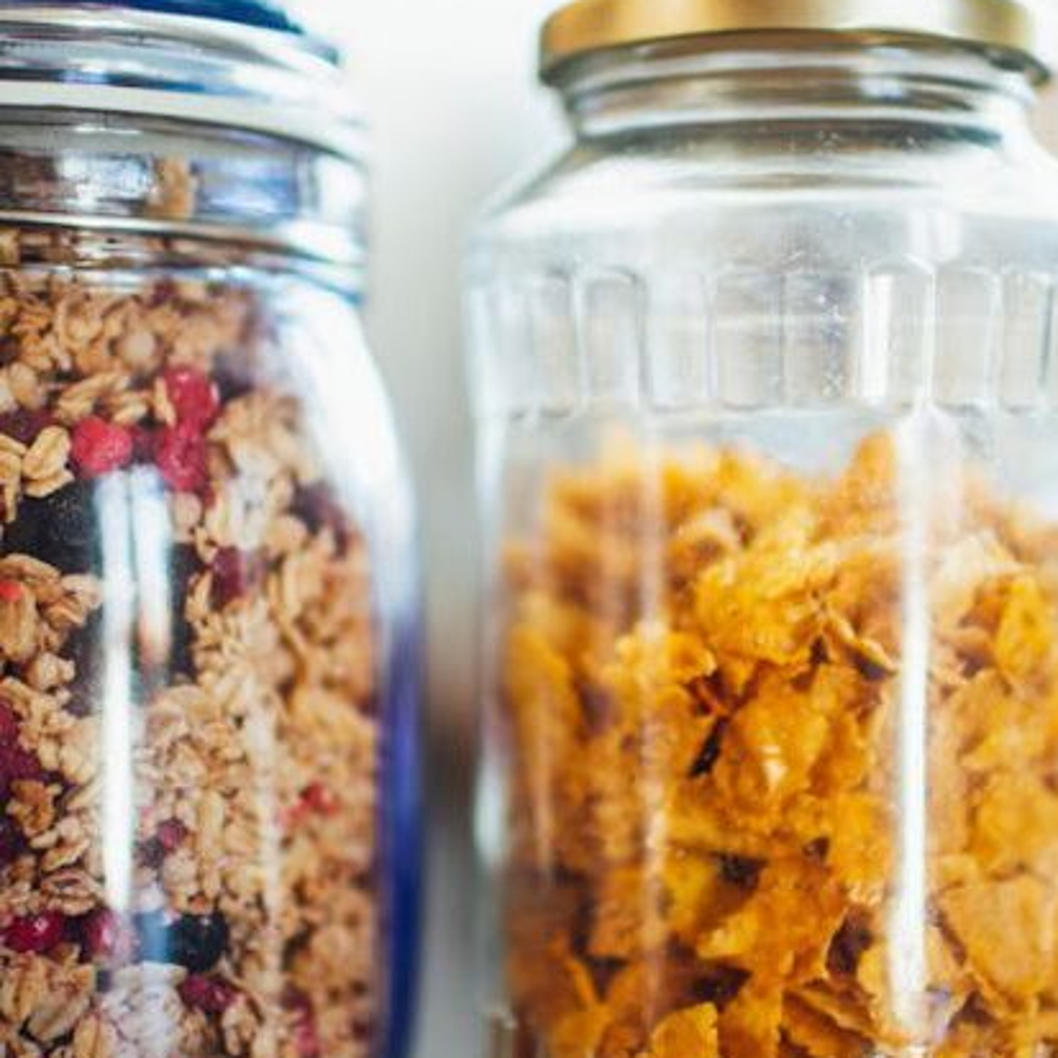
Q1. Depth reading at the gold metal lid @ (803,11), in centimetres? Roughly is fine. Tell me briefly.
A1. Roughly 52 centimetres from the viewpoint.

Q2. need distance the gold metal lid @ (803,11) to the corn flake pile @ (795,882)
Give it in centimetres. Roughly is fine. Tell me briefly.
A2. Just about 14 centimetres.

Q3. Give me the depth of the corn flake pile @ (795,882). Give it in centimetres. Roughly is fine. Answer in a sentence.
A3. I'd say 52 centimetres.

